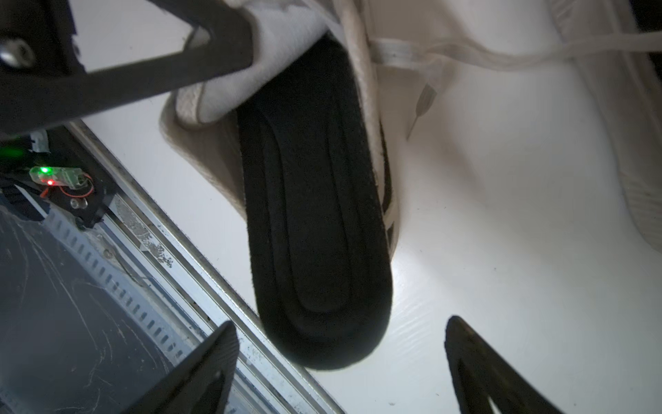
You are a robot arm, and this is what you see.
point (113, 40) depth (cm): 19
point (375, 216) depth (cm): 9
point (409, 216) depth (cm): 18
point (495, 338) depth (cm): 18
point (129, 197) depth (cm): 23
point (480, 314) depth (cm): 18
